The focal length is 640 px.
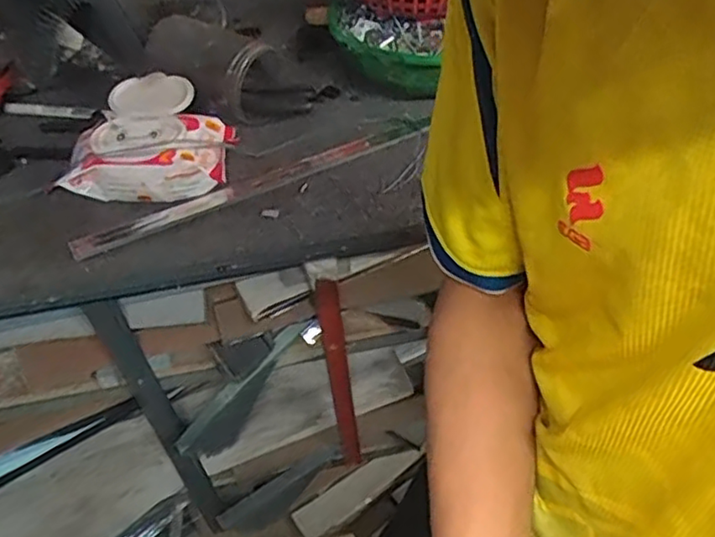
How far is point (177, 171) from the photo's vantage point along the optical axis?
63.4 cm

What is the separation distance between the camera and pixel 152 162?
0.627m

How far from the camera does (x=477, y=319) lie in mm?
418

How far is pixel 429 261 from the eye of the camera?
792 mm

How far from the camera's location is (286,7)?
3.315ft

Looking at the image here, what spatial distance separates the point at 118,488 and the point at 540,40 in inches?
36.98

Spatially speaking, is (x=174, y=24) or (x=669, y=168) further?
(x=174, y=24)

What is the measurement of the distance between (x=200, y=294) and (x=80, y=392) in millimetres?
206

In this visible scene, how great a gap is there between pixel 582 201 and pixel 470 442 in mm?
180

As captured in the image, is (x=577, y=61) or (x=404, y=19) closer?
(x=577, y=61)

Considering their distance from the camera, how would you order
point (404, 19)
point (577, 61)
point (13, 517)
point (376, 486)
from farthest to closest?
1. point (376, 486)
2. point (13, 517)
3. point (404, 19)
4. point (577, 61)

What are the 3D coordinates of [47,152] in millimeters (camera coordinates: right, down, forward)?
(-341, -128, 709)

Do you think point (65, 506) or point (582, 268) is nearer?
point (582, 268)

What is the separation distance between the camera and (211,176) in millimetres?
641

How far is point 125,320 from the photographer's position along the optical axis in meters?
0.718

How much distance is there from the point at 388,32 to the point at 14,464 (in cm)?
78.8

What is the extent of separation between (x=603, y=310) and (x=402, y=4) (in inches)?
19.81

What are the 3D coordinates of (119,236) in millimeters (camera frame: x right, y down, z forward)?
(-227, -31, 614)

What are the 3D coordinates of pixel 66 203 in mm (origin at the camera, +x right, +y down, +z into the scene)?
(-292, -65, 646)

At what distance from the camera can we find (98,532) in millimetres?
1005

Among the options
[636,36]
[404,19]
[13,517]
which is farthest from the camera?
[13,517]

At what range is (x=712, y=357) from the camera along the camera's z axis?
0.259 m

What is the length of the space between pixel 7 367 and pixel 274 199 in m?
0.388
